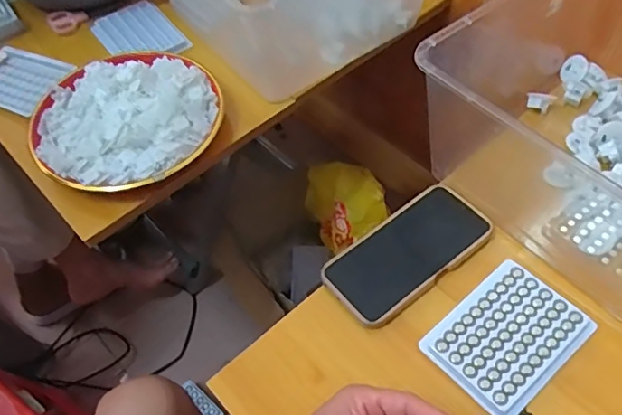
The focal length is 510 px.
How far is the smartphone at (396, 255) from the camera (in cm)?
50.8
